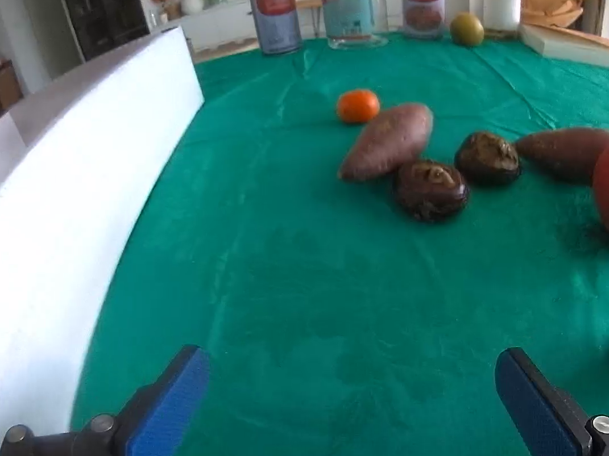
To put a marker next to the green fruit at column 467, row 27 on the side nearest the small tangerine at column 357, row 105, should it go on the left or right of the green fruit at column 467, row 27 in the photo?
left
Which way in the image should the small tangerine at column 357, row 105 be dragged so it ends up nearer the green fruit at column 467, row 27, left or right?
right
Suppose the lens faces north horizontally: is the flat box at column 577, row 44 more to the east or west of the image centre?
east
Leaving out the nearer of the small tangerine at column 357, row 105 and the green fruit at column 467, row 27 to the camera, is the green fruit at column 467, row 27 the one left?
yes
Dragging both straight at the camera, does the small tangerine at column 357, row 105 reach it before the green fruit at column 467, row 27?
yes
